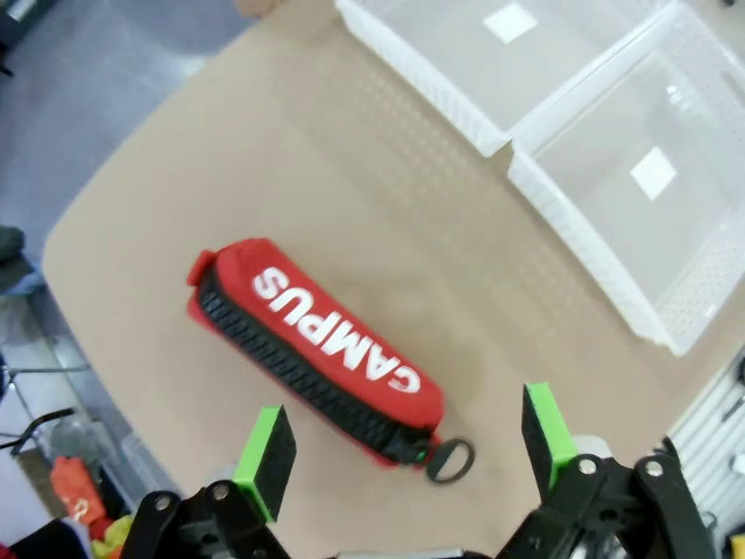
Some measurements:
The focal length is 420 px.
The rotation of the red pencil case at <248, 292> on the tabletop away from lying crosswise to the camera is 40 deg.
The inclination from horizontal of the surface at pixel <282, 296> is 57 deg.
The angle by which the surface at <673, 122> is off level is 0 deg.
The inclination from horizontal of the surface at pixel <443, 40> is 1 deg.
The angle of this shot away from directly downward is 5 deg.
